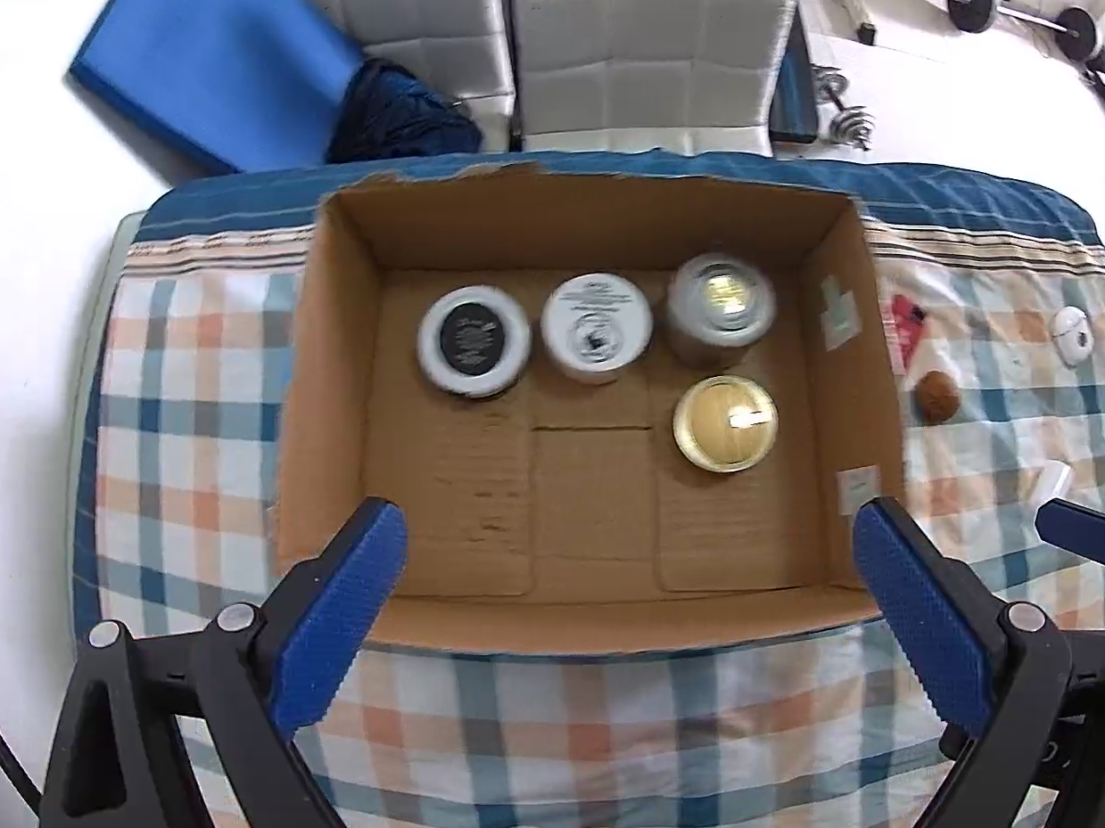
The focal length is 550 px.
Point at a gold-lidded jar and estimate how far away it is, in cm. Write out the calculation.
Location: (724, 424)
Edges: (672, 425), (778, 425)
Apparent span = 778 - 672 = 106 px
Real span ≈ 6.7 cm
Distance = focal length * real span / apparent span = 550 * 6.7 / 106 = 34.8 cm
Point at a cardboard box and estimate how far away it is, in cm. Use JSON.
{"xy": [330, 360], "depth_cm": 28.4}
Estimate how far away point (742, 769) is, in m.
0.279
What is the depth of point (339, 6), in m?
0.619
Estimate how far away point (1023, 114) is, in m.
1.508
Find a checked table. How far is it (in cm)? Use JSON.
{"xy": [624, 761], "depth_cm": 27.7}
